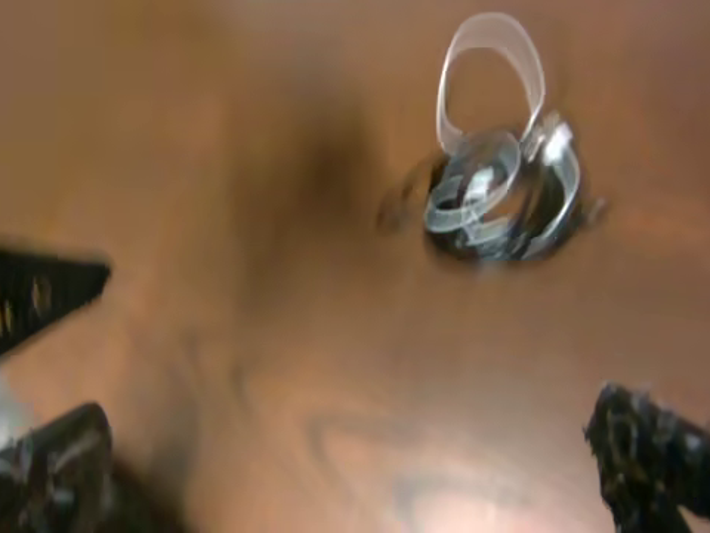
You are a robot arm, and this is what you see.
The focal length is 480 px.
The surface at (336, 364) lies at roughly 15.9 in from the camera.
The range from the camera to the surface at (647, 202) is 12.0 in.
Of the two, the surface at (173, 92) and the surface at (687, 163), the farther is the surface at (173, 92).
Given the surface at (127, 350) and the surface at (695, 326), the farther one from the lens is the surface at (127, 350).
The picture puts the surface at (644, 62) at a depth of 12.7 in.
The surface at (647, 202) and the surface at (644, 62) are 3.8 in apart.
